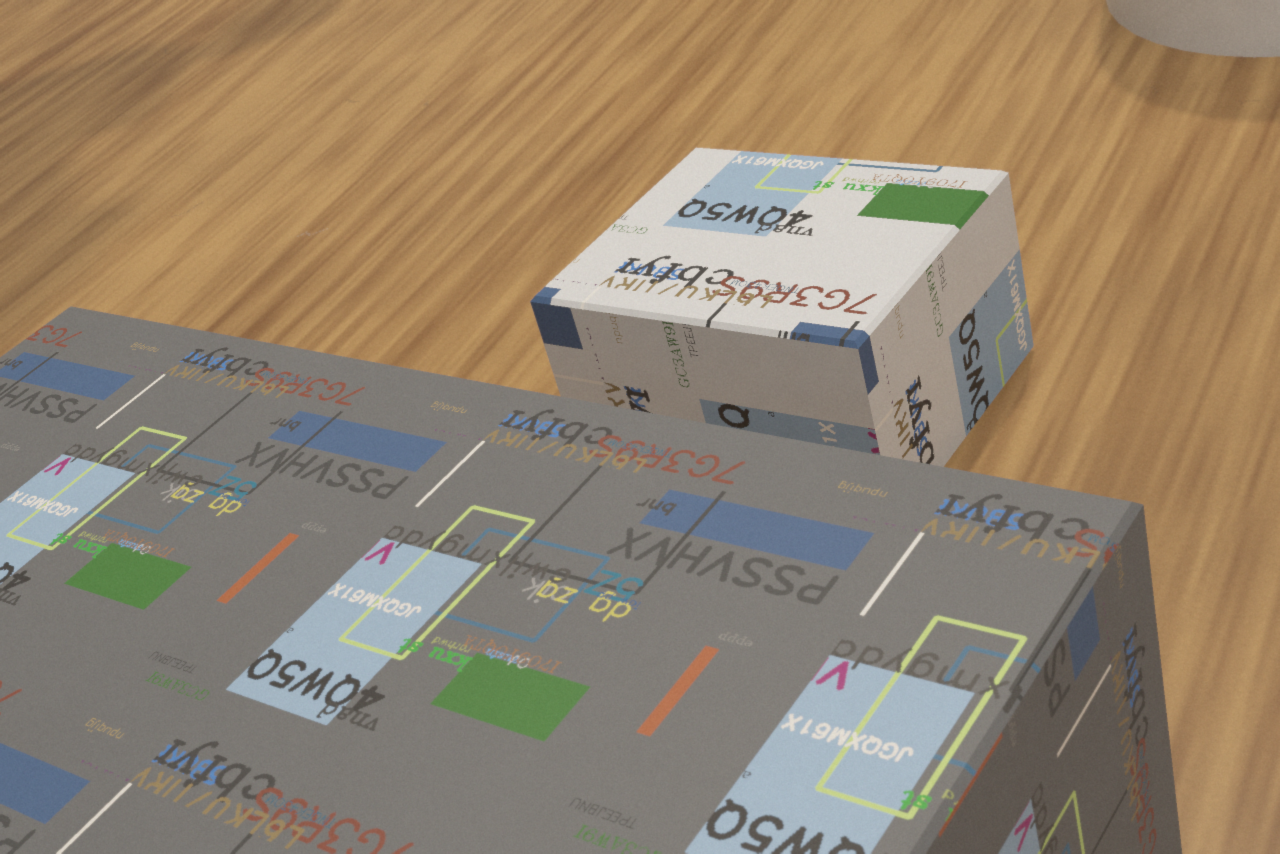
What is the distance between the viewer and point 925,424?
0.925 feet

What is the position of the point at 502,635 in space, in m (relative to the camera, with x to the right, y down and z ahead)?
(-0.014, 0.021, 0.182)

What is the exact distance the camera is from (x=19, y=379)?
256 millimetres

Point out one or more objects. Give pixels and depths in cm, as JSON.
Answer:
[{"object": "box", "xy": [800, 301], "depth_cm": 27.4}]

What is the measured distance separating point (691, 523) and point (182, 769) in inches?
2.25

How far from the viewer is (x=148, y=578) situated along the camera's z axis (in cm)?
20.6

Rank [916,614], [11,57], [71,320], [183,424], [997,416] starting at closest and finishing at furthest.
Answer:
[916,614] < [183,424] < [71,320] < [997,416] < [11,57]

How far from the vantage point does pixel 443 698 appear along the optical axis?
0.18m

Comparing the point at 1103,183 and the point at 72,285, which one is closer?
the point at 1103,183

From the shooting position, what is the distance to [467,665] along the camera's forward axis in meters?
0.18

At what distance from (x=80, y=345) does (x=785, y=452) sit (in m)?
0.12

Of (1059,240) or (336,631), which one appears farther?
(1059,240)

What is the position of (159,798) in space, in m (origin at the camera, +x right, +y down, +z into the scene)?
(-0.047, 0.036, 0.174)

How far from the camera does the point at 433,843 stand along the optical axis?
160 millimetres

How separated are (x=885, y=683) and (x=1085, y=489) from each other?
0.12 metres

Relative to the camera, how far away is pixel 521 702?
17.3 centimetres

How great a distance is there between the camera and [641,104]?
437mm
